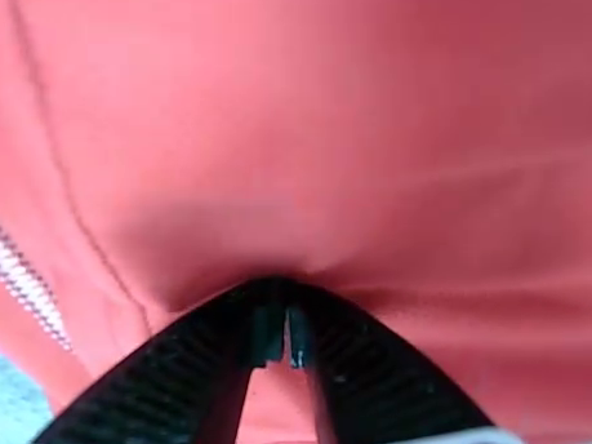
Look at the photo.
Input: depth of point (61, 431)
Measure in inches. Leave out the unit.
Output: 3.4
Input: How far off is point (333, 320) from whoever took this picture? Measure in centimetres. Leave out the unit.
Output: 11.2
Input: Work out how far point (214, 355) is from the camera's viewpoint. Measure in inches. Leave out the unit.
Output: 4.0
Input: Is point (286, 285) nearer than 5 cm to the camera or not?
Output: No
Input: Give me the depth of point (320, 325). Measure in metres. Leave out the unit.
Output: 0.111
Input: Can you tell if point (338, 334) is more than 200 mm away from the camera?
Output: No
